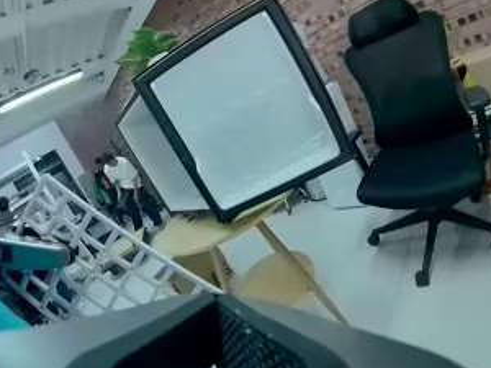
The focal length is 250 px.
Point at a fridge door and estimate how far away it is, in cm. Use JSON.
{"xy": [249, 110], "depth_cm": 56.4}
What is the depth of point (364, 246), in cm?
118.2
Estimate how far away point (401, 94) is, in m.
0.924
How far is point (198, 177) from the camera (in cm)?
64.6
